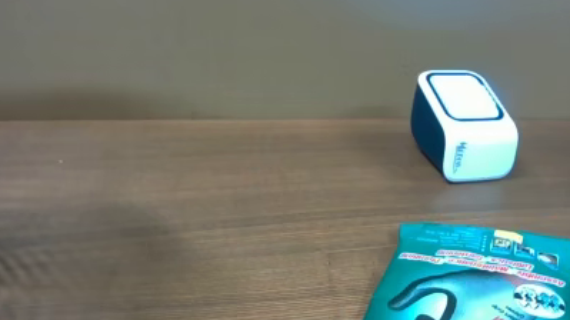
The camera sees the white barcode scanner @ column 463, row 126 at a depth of 47.9 cm.
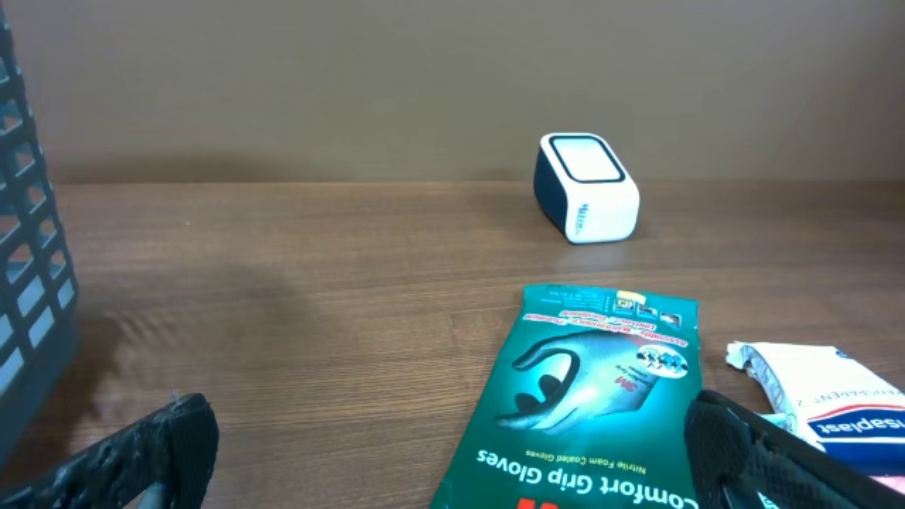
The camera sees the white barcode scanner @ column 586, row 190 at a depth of 48.6 cm.
